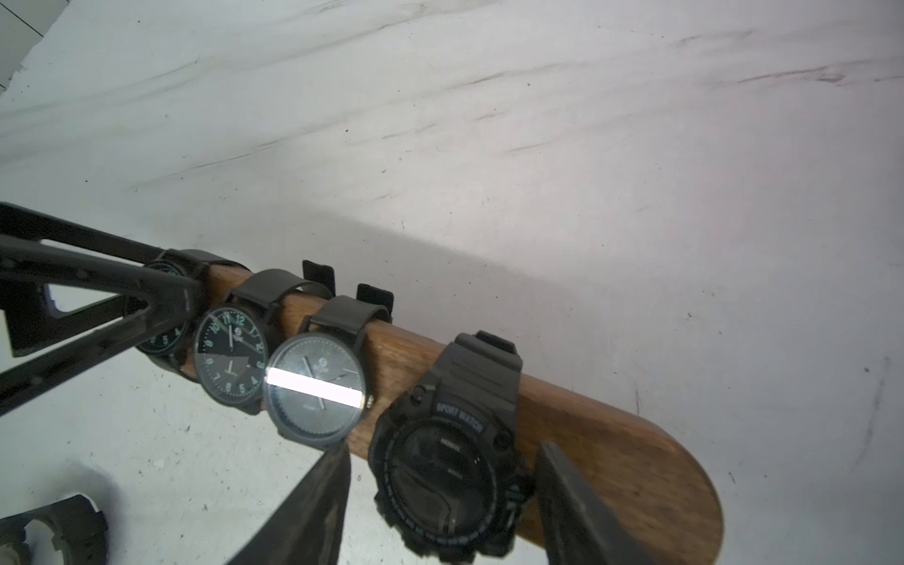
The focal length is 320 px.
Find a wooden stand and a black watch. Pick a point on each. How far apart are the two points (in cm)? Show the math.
Wooden stand: pixel (635, 465), depth ≈ 10.2 cm
Black watch: pixel (318, 397), depth ≈ 12.0 cm
Difference in the image plane ≈ 11.0 cm
Depth difference = 12.0 - 10.2 = 1.8 cm
Straight-line distance = √(difference in the image plane² + depth difference²) = √(11.0² + 1.8²) = 11.1 cm
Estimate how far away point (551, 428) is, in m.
0.11
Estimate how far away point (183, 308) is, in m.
0.14
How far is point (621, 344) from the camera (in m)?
0.19
